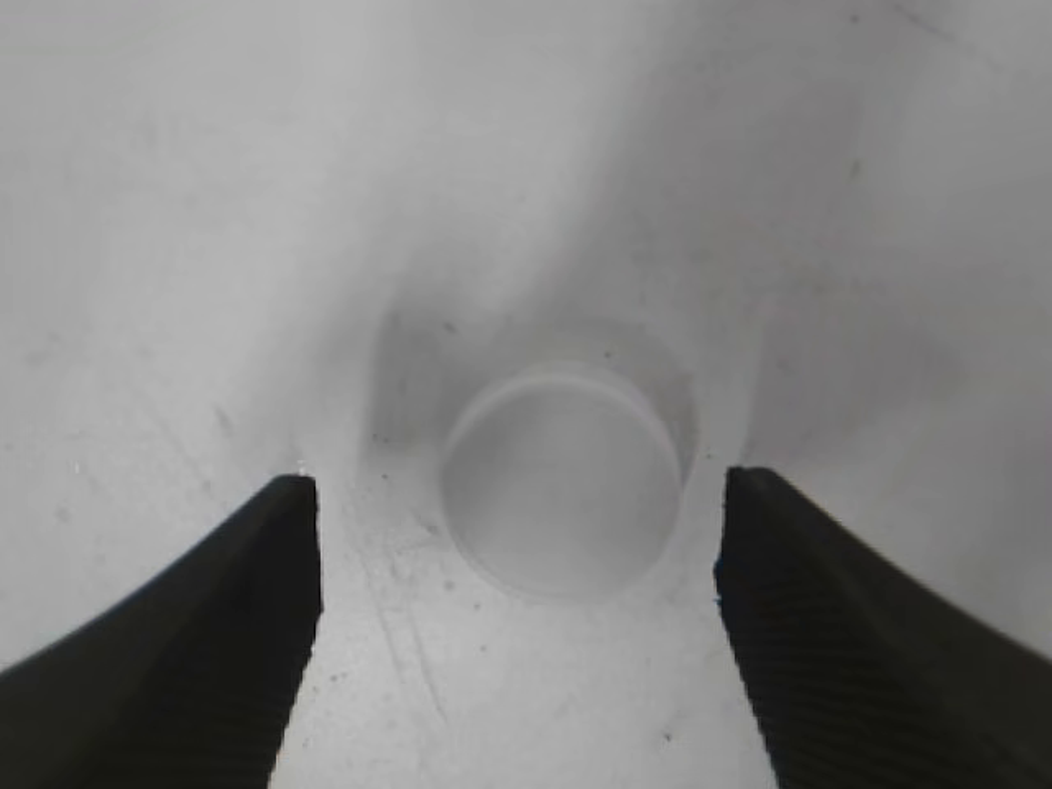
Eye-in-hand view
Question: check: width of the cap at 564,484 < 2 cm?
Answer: no

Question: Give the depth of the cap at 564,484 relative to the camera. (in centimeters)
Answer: 13.6 cm

